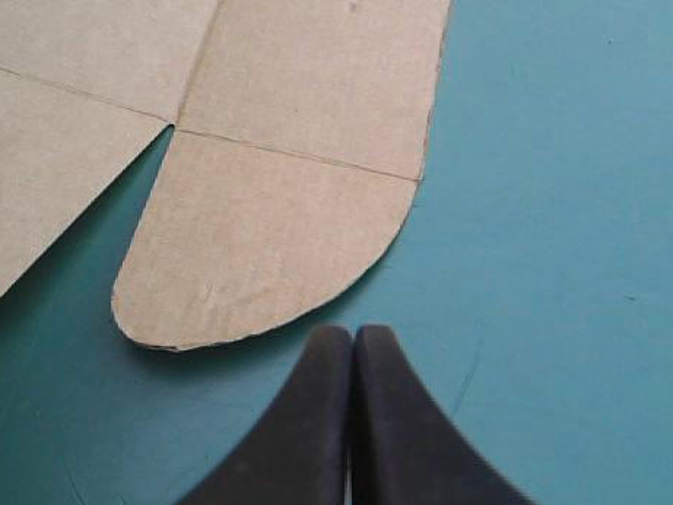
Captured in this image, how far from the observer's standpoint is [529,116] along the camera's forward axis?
29.7 centimetres

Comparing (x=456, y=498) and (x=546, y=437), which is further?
(x=546, y=437)

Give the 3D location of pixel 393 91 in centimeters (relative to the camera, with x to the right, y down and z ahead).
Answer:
(2.4, -6.7, 29.4)

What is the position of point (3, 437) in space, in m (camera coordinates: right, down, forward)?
(-0.100, 0.055, 0.227)

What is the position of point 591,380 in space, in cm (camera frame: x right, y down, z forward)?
(8.8, 4.4, 25.5)

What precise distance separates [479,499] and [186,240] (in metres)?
0.198

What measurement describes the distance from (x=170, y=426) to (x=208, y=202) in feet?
0.260

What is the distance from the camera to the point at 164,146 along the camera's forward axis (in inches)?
10.76

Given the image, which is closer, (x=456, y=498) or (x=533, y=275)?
(x=456, y=498)

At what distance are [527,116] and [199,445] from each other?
0.181 metres

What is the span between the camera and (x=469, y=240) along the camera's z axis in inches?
10.68

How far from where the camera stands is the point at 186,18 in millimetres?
297

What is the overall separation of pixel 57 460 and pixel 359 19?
20.6 centimetres

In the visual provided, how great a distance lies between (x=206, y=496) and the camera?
0.074 m

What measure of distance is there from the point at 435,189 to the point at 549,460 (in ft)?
0.339

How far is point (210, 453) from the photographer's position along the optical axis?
0.761ft

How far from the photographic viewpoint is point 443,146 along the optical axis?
0.939ft

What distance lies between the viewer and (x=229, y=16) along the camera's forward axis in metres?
0.300

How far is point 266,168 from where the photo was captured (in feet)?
0.895

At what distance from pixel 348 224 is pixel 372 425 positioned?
18.1cm
